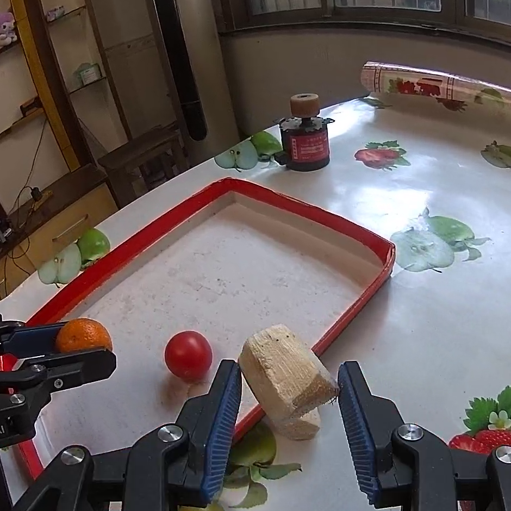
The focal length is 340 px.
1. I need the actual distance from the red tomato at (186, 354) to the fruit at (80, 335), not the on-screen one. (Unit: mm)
The distance is about 67 mm.
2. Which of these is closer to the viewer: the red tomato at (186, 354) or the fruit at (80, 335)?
That's the fruit.
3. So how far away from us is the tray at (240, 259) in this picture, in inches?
That's 11 in.
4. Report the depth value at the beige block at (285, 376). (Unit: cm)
Estimated at 11 cm.
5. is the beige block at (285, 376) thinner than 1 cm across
No
